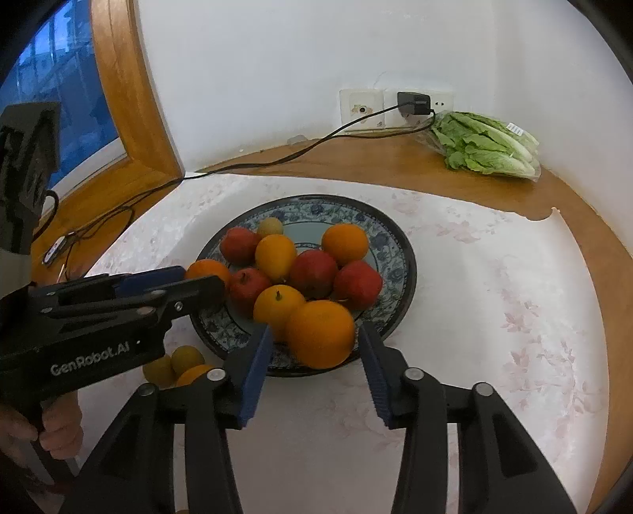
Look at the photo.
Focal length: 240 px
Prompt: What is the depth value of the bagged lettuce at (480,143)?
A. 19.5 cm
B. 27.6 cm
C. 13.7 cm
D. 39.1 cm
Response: B

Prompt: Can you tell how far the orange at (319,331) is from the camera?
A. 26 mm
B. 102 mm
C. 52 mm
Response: B

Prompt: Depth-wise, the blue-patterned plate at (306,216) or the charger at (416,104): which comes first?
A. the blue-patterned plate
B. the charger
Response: A

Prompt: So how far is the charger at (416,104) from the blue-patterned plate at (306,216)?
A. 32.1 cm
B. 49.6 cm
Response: A

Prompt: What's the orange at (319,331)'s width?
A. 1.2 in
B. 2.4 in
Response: A

